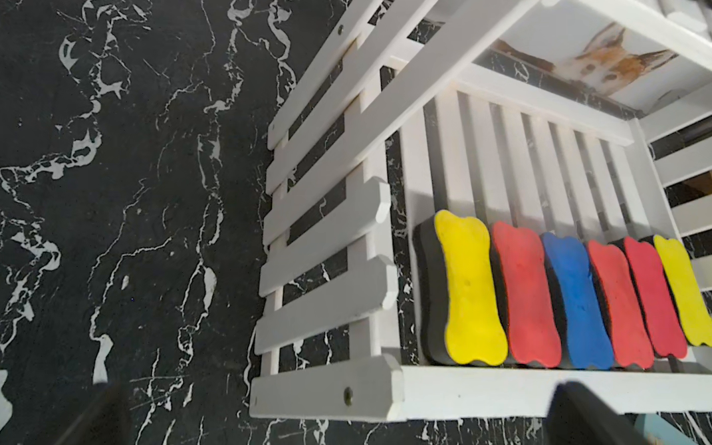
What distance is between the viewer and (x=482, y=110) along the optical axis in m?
0.31

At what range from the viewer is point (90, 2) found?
0.33m

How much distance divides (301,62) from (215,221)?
0.17 metres

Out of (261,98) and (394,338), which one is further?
(261,98)

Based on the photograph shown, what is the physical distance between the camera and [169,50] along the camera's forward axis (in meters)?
0.35

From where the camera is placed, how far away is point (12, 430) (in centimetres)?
25.0

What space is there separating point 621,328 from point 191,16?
0.39m

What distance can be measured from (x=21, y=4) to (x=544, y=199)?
0.41 metres

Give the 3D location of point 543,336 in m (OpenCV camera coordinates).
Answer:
(0.094, 0.052, 0.240)

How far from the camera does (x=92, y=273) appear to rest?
0.940ft

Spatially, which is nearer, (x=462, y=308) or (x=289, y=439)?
(x=462, y=308)

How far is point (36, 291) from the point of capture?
27.0 centimetres

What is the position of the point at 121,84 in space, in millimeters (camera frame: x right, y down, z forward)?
(-181, -101, 327)

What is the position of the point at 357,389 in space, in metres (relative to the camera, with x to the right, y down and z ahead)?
(0.000, 0.061, 0.192)

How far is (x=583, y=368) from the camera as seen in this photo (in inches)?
9.88

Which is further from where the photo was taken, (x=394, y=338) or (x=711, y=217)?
(x=711, y=217)

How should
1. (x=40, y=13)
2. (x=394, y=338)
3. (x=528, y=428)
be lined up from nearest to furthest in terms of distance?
(x=394, y=338) → (x=40, y=13) → (x=528, y=428)

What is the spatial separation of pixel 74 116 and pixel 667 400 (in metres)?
0.42

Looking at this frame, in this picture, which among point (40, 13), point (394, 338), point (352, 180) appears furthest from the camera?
point (40, 13)

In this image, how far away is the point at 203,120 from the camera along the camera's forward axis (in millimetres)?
352

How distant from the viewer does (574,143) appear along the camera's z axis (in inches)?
13.78

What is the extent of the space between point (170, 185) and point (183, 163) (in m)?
0.02

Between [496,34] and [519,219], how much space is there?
0.17 meters
